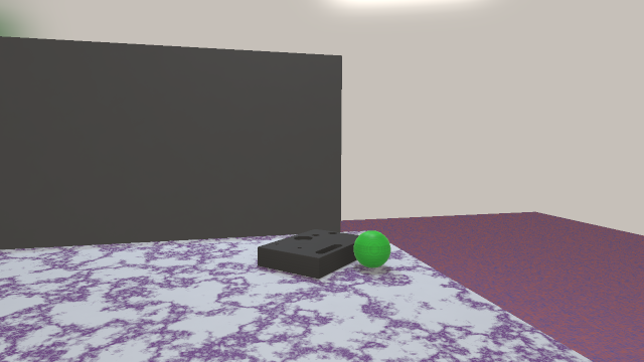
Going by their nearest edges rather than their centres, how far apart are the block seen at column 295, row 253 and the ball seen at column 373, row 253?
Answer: 0.011 metres
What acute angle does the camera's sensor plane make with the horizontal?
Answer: 85 deg
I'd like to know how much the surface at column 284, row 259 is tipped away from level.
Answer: 90 deg
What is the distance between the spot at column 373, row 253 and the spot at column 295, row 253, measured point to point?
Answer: 0.135 metres
